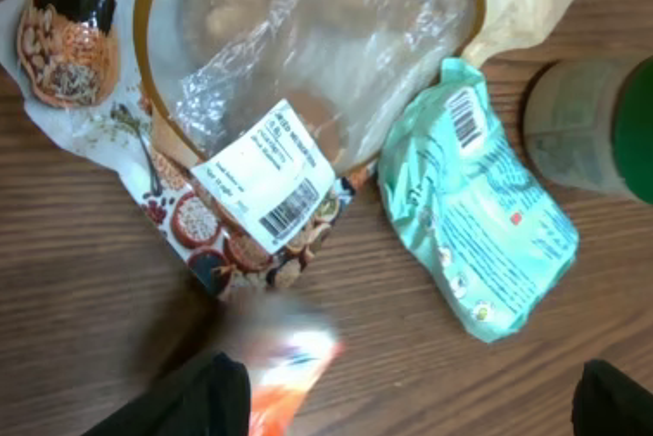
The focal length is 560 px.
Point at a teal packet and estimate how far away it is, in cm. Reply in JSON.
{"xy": [486, 232], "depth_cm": 25.5}
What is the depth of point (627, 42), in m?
0.315
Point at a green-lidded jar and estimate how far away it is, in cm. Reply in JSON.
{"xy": [640, 123], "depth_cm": 22.2}
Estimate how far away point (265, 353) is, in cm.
22.6
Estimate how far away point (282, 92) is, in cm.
19.4
